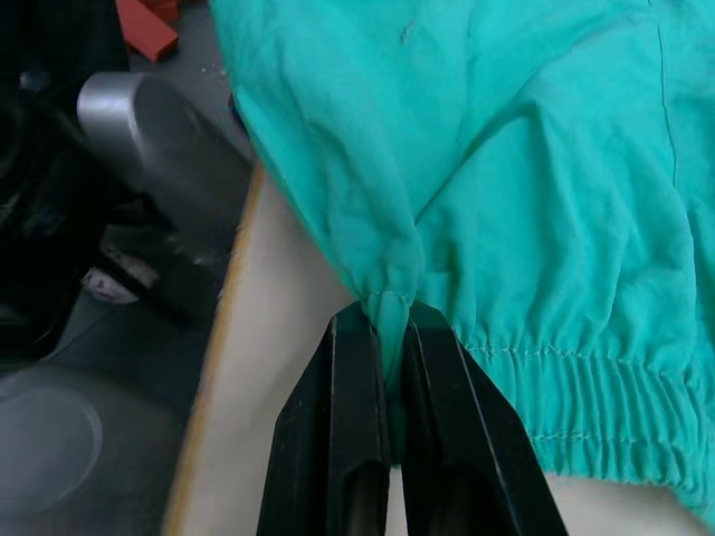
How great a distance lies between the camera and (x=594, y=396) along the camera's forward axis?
0.314ft

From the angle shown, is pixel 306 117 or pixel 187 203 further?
pixel 187 203

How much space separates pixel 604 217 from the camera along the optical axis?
0.382ft

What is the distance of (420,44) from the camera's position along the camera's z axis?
0.421ft

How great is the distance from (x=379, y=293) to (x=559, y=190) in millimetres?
63

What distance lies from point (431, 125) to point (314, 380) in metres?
0.082

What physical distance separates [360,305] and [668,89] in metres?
0.145

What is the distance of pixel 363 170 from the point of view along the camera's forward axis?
0.092 meters

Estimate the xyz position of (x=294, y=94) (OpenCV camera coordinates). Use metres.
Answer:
(-0.014, -0.038, 0.098)

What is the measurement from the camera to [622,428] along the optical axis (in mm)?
93

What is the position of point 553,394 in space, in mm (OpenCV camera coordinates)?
(43, 29, 96)

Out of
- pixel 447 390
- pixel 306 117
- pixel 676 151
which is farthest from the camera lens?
pixel 676 151

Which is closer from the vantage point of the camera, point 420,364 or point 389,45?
point 420,364

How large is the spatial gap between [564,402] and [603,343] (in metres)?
0.021

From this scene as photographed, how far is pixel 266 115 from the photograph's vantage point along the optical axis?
10.0 cm

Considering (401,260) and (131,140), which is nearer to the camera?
(401,260)

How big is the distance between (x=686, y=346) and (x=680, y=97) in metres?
0.097

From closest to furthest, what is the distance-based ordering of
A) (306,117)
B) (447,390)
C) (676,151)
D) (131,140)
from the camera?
(447,390) < (306,117) < (676,151) < (131,140)

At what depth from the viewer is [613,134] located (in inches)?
5.26

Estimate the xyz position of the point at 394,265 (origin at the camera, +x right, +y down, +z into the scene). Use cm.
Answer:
(0.7, 0.0, 8.7)

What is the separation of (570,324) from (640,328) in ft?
0.060

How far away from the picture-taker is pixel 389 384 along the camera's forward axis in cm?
7.8

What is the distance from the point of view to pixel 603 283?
10.8cm
